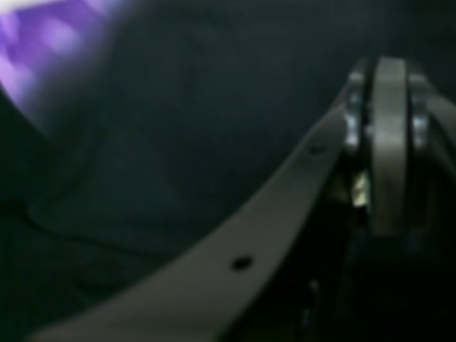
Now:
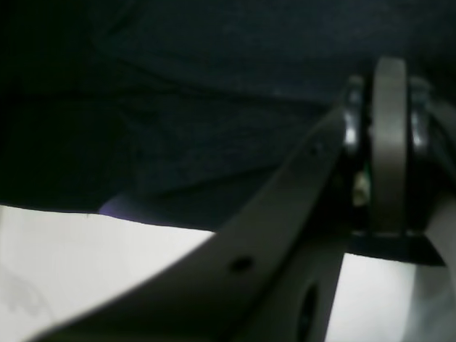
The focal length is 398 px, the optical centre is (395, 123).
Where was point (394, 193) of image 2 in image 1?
on the gripper
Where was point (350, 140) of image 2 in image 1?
on the gripper
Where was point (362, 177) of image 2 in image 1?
on the gripper
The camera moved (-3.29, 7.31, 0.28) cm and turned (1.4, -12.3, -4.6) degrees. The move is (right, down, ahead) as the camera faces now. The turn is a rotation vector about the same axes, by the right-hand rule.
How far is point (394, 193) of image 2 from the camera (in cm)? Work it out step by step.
Same point in image 1: it moves with the camera, so can't triangulate
Depth ~ 9.6 cm
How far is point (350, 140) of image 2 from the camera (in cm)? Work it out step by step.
Same point in image 1: it moves with the camera, so can't triangulate
Depth ~ 9.3 cm
